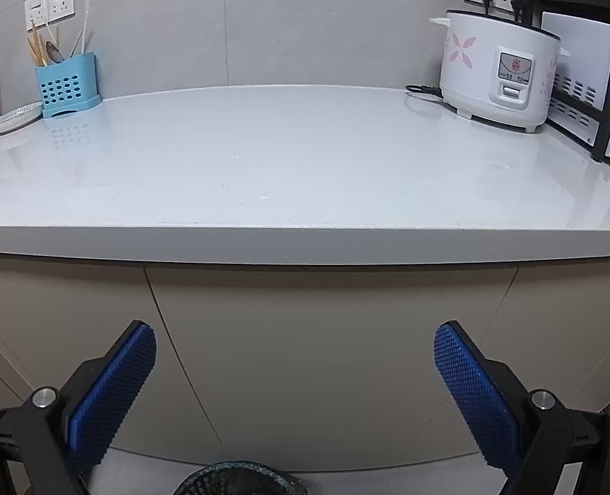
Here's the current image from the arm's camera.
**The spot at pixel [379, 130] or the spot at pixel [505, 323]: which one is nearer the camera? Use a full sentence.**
Looking at the spot at pixel [379, 130] and the spot at pixel [505, 323], what sits nearer the lens is the spot at pixel [505, 323].

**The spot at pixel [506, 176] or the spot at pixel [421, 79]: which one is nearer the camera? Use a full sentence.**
Looking at the spot at pixel [506, 176] and the spot at pixel [421, 79], what sits nearer the lens is the spot at pixel [506, 176].

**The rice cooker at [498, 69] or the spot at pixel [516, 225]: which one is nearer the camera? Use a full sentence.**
Looking at the rice cooker at [498, 69] and the spot at pixel [516, 225], what sits nearer the lens is the spot at pixel [516, 225].

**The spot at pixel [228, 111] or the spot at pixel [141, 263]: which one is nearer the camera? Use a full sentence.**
Looking at the spot at pixel [228, 111] and the spot at pixel [141, 263], what sits nearer the lens is the spot at pixel [141, 263].

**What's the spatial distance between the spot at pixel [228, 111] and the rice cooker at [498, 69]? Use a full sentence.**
Between the spot at pixel [228, 111] and the rice cooker at [498, 69], the distance is 17.7 inches.

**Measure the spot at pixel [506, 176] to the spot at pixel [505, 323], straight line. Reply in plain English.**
Straight-line distance, the spot at pixel [506, 176] to the spot at pixel [505, 323]: 7.0 inches.

